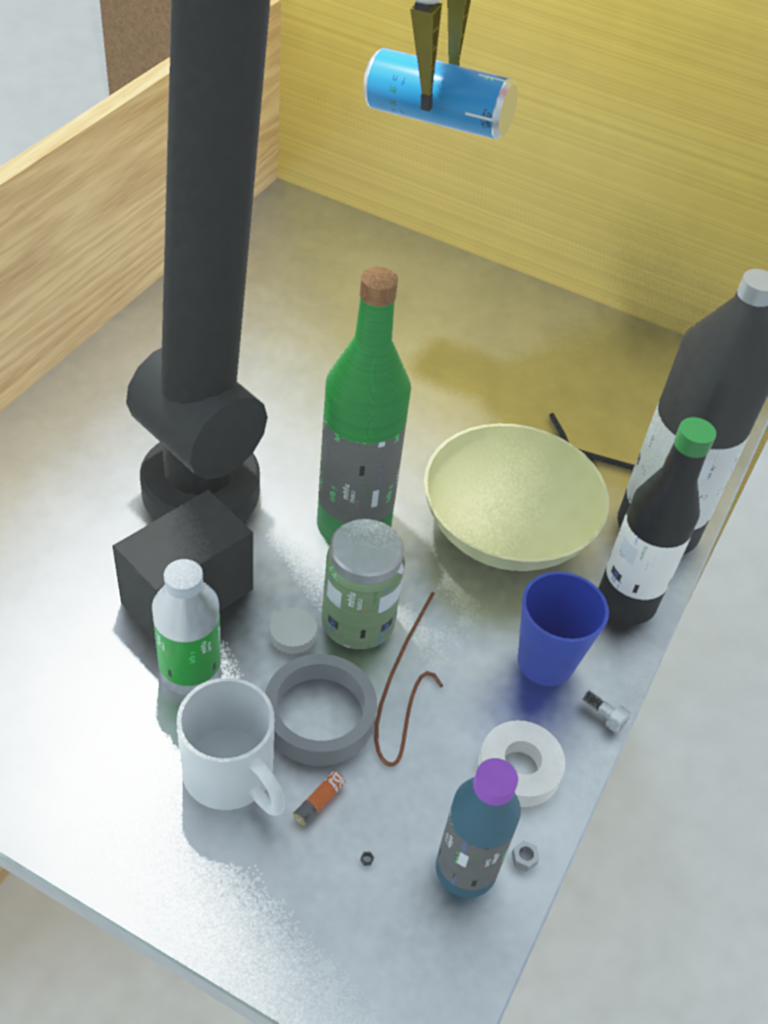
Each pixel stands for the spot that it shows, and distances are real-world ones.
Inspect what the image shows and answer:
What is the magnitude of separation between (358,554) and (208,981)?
0.352 meters

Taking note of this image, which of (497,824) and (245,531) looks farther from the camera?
(245,531)

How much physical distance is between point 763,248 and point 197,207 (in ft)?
2.266

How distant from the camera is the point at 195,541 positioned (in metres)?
0.976

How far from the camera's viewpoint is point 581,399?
1.273 metres

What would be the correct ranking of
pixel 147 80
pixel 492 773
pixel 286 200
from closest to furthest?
pixel 492 773 → pixel 147 80 → pixel 286 200

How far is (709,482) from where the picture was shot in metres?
1.045

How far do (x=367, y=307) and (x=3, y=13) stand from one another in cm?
311.7

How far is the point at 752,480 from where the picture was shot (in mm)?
2375

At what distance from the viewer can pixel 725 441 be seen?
1.004m

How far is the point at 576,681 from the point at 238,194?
51.8cm

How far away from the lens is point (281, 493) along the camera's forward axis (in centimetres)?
113.7

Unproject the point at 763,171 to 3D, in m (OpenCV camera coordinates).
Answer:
(0.405, -0.364, 1.189)

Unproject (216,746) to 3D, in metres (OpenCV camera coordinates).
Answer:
(-0.141, 0.197, 0.937)

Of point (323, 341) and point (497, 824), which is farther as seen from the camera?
point (323, 341)

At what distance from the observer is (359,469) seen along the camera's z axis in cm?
100.8

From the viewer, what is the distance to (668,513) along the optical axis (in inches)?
37.61

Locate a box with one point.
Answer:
(187, 539)
